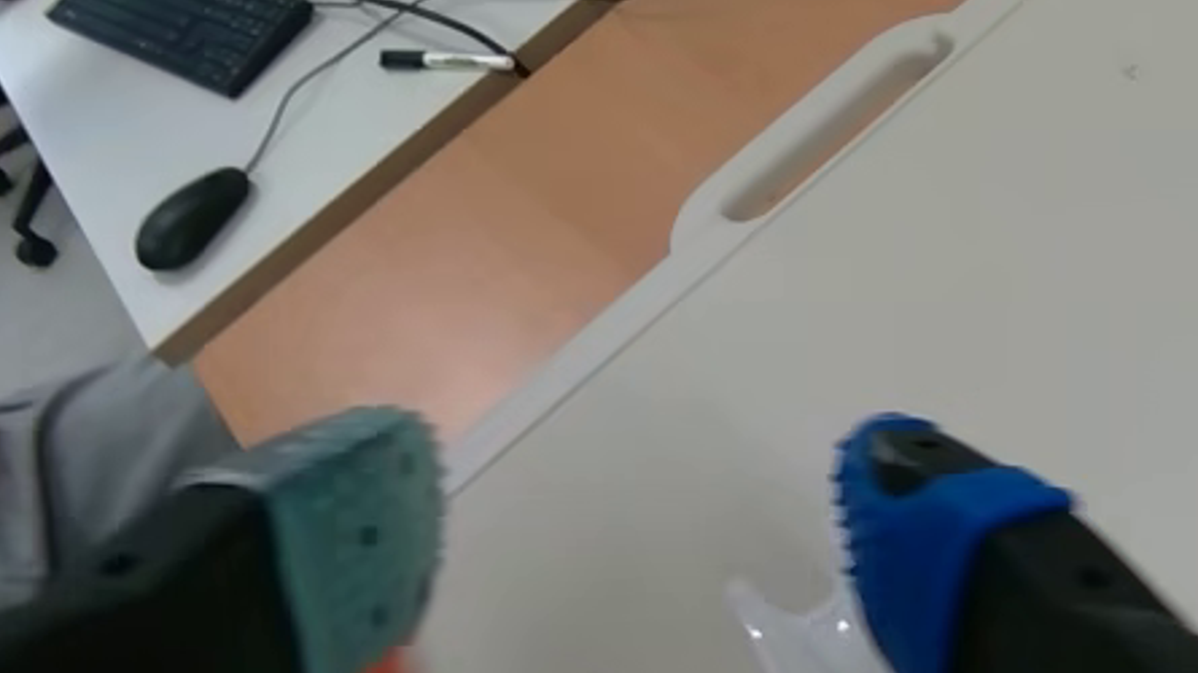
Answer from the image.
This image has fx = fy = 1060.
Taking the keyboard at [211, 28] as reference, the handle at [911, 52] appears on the right side in the photo.
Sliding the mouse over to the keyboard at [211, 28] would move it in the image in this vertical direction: up.
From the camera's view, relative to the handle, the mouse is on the left.
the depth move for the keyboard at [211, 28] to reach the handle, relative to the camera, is closer
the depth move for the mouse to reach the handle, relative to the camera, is closer
